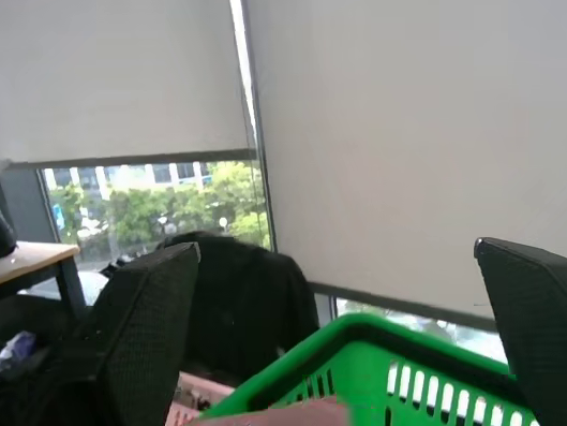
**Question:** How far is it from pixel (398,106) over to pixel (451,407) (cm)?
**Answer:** 50.7

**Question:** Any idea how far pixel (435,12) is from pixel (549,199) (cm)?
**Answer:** 33.2

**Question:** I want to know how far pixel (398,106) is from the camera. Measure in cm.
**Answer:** 71.6

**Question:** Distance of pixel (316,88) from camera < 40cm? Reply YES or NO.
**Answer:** NO.

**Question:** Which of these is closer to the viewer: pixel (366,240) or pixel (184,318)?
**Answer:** pixel (184,318)

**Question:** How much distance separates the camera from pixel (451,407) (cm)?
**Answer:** 34.7

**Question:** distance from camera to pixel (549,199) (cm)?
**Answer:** 62.1

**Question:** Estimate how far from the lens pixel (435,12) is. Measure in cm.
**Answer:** 63.7

